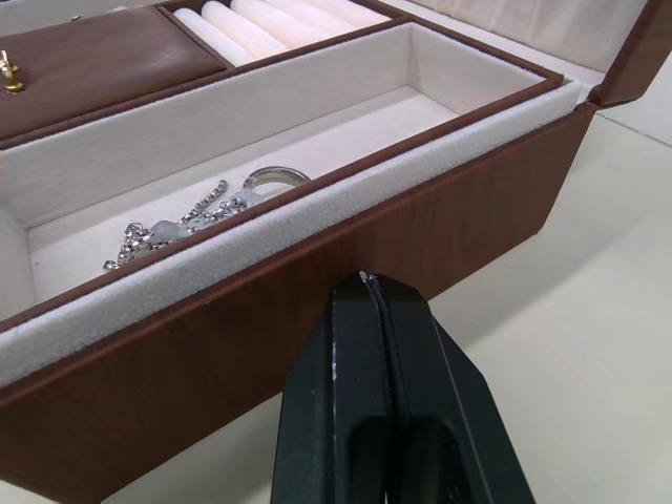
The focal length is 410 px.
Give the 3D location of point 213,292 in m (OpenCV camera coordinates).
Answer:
(-0.024, 0.008, 0.081)

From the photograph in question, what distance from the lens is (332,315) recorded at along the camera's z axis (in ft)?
0.23

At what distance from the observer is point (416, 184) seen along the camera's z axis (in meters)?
0.10

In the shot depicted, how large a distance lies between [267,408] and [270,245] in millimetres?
54

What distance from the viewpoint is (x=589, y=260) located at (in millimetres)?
140

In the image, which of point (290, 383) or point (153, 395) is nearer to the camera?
point (290, 383)

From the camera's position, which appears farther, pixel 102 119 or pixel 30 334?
pixel 102 119

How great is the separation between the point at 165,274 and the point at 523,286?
0.11 metres

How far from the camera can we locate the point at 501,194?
11.7 cm

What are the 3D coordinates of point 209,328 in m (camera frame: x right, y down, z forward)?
(-0.026, 0.015, 0.085)

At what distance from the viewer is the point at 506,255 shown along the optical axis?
14.3cm

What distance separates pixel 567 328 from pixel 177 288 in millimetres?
112

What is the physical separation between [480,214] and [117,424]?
0.10 m

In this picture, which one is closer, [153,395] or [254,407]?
[153,395]

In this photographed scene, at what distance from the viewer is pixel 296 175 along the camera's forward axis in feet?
0.48

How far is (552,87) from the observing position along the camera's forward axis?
0.12m

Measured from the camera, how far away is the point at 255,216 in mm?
85

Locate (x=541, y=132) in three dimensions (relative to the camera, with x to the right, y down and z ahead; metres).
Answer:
(0.058, -0.034, 0.112)

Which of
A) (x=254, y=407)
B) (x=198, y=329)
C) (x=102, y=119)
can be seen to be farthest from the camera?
(x=102, y=119)

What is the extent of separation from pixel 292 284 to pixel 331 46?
0.12 m

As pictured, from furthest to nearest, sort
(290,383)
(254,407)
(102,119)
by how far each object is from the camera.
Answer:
(102,119), (254,407), (290,383)

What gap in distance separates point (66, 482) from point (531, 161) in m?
0.14

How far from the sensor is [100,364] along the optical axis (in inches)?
3.02
